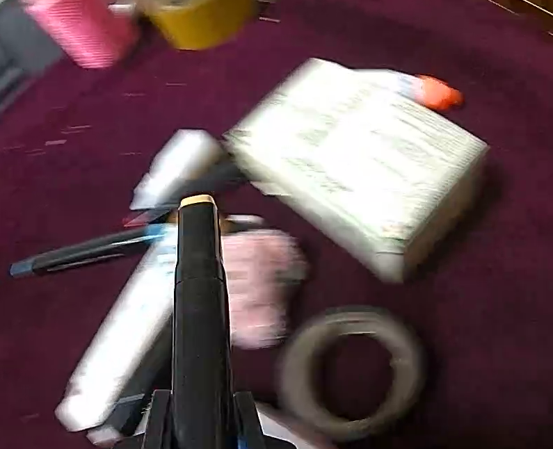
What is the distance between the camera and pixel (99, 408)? ~19.8 cm
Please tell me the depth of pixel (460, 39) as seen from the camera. ~26.6 cm
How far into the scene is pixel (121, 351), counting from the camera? ~20.8 cm
